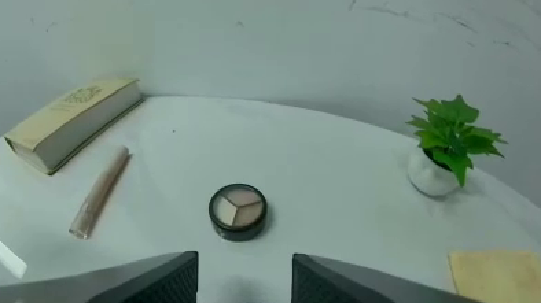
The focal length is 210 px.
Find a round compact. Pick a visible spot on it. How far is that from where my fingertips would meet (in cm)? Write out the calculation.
Where the fingertips would meet: at (231, 256), depth ≈ 10.7 cm
Round compact: at (238, 207), depth ≈ 17.1 cm
Ahead = object depth − fingertip depth = 17.1 − 10.7 = 6.4 cm
Right of the fingertips ≈ 0.2 cm
Down from the fingertips ≈ -1.2 cm
Distance = √(ahead² + right² + down²) = √(6.4² + 0.2² + (-1.2)²) = 6.5 cm
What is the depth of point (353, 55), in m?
0.27
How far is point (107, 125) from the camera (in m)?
0.31
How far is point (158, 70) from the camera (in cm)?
35.3
